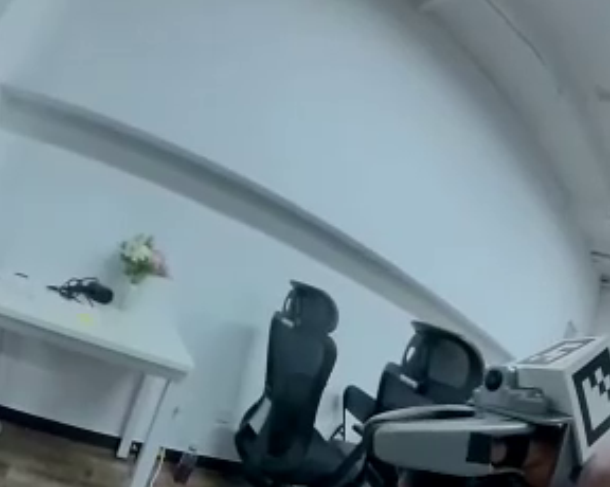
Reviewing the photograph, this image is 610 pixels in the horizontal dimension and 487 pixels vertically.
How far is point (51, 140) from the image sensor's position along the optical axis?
3.936ft

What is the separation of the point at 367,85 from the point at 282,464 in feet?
6.491

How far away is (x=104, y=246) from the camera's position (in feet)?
4.225

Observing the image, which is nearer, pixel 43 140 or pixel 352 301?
pixel 43 140

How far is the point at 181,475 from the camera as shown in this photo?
1.255m

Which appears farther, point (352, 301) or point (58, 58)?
point (352, 301)

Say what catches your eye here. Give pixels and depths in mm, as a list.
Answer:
- hair dryer (81, 291): 1117 mm

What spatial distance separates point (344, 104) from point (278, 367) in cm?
138.5

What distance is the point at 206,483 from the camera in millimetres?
1315

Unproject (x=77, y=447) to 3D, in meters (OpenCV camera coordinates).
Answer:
(-1.110, 0.968, 1.091)

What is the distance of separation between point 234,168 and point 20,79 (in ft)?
3.310

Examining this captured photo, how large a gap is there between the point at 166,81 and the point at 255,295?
3.596ft

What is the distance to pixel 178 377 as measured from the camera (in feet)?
2.866

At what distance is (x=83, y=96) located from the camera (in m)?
1.145

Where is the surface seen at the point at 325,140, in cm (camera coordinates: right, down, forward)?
(10.8, -52.0, 169.3)

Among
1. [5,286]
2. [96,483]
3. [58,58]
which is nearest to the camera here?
[5,286]

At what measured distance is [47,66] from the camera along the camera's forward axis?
42.20 inches

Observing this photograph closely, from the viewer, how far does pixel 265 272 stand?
5.475ft
